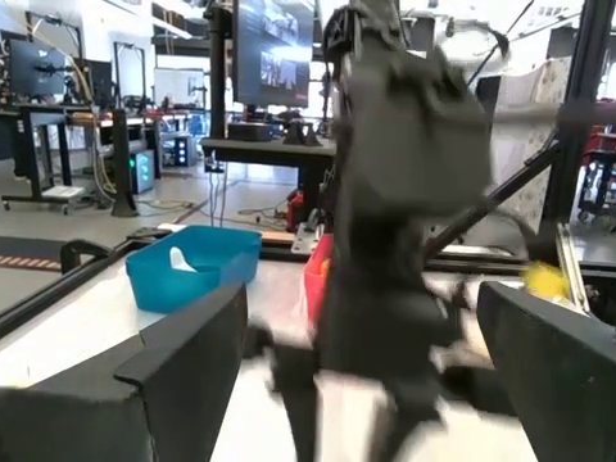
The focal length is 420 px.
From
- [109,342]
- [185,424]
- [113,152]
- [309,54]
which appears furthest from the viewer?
[113,152]

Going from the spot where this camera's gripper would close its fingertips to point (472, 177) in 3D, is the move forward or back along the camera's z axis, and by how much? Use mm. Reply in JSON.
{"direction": "forward", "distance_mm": 58}

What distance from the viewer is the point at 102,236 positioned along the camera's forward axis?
3115mm

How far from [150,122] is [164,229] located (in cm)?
381.7

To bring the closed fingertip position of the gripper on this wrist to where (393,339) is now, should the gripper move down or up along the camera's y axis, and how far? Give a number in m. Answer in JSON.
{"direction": "down", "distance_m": 0.025}

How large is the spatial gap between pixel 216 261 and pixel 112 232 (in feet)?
9.40

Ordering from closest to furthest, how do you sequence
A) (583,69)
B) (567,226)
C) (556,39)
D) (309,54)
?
(583,69) < (567,226) < (309,54) < (556,39)

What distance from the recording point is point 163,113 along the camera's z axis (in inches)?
170.71

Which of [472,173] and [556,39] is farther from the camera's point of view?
[556,39]

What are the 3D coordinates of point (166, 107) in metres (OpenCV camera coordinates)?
(-1.489, -1.305, 4.453)

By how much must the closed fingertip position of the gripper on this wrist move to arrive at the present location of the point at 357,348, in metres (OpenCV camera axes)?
(0.006, 0.029, 0.064)

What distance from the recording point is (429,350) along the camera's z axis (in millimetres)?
171

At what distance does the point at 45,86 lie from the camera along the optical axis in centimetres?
345.4

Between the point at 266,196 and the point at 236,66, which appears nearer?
the point at 236,66

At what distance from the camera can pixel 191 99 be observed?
15.273 feet

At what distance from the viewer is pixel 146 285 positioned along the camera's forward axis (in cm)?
51.7

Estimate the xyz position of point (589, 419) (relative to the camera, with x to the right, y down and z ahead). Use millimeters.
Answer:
(47, 32, 67)

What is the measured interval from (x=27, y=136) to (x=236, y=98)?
3045mm

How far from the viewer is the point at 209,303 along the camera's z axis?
0.09 meters

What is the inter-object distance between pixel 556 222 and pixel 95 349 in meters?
0.70

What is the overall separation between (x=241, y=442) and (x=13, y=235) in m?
3.42

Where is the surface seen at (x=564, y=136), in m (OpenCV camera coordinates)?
(0.410, -0.151, 0.646)

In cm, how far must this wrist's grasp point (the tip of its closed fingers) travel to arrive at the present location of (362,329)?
6.7

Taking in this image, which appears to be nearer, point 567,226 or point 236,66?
point 567,226

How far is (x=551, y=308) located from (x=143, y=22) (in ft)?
17.79

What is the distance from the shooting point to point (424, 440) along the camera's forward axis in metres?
0.34

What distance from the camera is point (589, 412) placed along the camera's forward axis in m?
0.07
